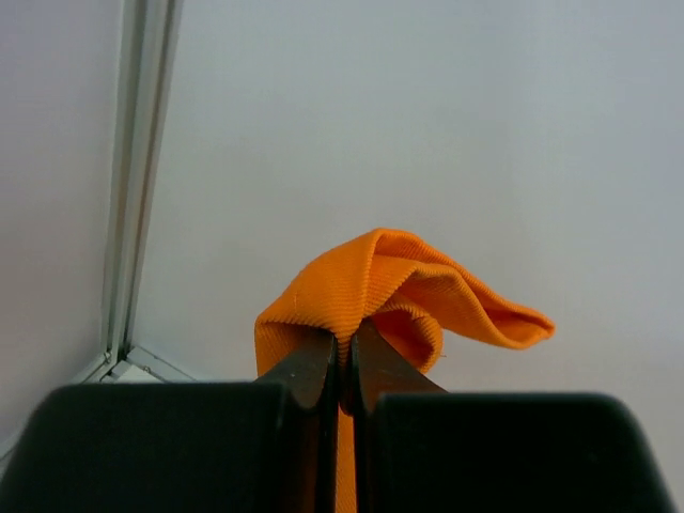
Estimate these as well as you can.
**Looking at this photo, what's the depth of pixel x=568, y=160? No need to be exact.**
317 millimetres

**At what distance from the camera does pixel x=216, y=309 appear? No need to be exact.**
524 millimetres

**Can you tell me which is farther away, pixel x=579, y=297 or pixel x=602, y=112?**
Pixel x=579, y=297

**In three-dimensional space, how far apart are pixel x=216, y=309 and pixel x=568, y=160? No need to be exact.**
416 millimetres

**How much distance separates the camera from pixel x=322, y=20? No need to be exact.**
317 millimetres

